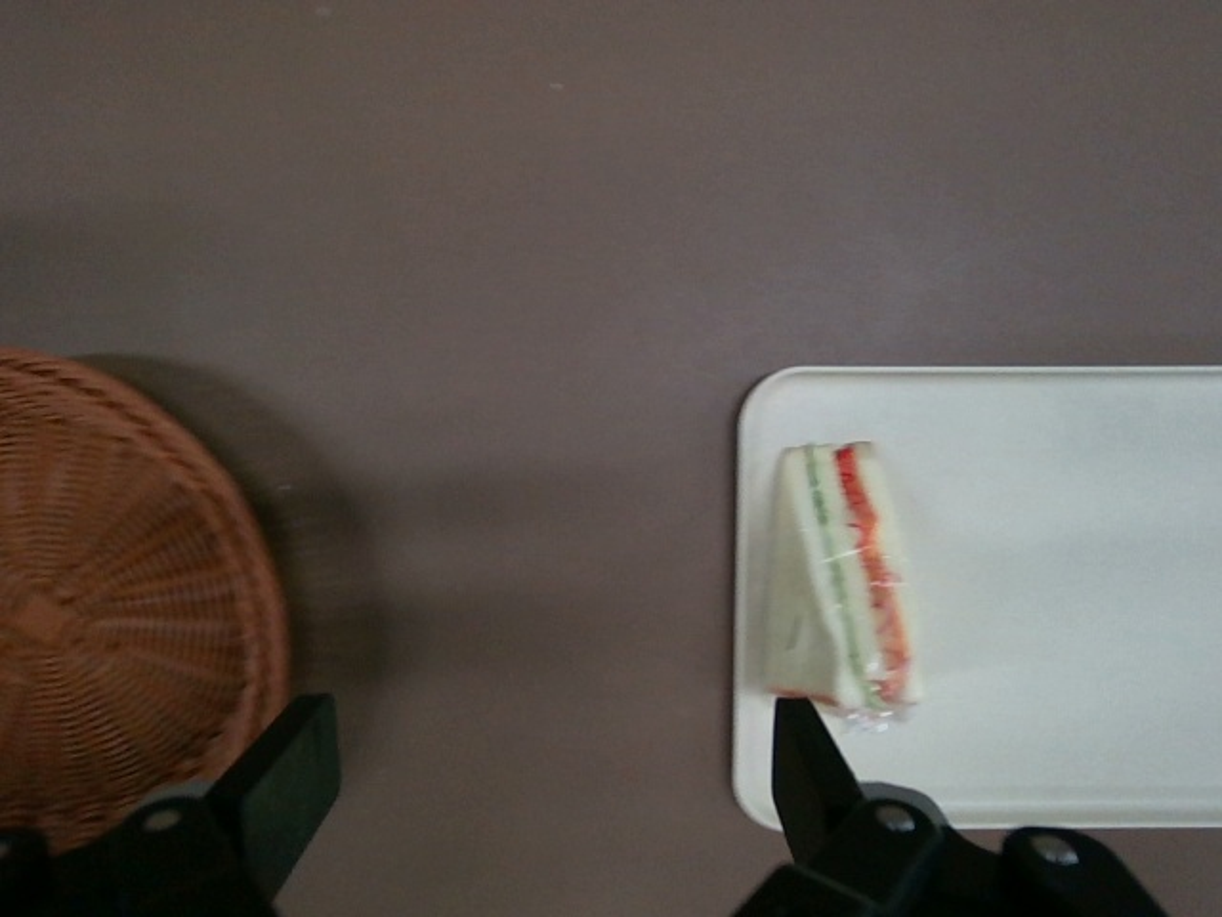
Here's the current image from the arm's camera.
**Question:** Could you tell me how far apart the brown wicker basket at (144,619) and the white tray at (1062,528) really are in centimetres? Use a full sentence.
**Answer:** The real-world distance between the brown wicker basket at (144,619) and the white tray at (1062,528) is approximately 51.4 centimetres.

